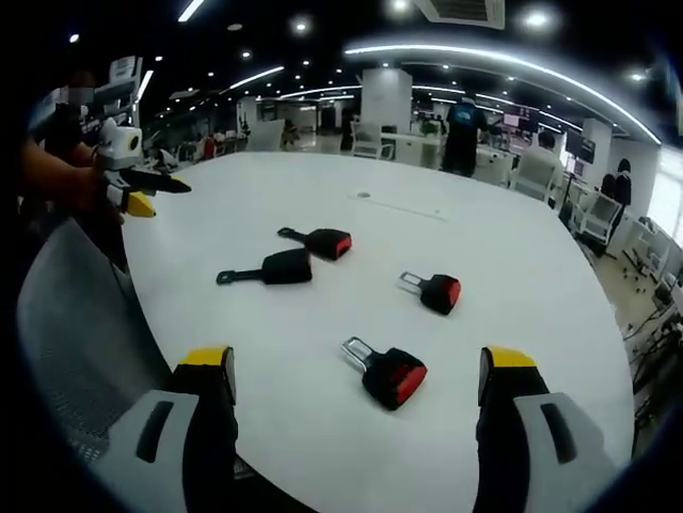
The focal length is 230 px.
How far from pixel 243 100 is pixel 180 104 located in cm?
194.0

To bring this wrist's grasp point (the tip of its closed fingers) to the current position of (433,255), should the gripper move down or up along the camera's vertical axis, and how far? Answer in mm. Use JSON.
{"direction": "up", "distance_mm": 58}

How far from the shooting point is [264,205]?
25.22 inches

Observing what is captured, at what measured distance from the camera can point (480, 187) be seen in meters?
0.938

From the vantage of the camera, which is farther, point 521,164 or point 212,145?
point 212,145

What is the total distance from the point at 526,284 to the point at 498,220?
334mm

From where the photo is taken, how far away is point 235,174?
3.570 ft

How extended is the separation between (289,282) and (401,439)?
265 mm

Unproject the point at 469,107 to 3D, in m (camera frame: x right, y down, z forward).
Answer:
(1.495, -1.801, 2.055)

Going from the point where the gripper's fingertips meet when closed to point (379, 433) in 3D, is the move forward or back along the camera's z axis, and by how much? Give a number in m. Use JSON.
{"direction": "forward", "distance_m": 0.033}

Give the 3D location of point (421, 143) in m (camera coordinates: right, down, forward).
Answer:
(1.074, -1.609, 2.909)

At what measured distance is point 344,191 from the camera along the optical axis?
75.0cm

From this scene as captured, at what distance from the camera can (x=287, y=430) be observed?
0.158 meters

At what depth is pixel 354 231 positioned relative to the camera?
19.43 inches

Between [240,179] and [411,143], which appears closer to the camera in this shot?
[240,179]

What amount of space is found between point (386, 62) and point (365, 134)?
2.752 meters

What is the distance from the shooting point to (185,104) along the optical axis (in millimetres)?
3987

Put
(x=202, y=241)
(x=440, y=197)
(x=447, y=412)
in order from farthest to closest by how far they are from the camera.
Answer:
(x=440, y=197) > (x=202, y=241) > (x=447, y=412)

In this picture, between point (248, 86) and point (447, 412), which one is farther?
point (248, 86)

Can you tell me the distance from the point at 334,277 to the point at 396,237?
18.5cm

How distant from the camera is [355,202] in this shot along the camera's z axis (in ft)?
2.151

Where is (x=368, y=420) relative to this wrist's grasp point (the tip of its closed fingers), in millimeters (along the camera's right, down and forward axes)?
(16, 95, 45)

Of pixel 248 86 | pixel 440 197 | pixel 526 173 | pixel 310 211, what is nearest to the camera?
pixel 310 211

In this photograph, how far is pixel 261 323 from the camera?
0.890 ft

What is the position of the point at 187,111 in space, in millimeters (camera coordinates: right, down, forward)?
(-4349, -3859, 4050)

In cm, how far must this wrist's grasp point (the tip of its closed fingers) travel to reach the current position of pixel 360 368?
11.6

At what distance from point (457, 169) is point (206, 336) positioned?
2871mm
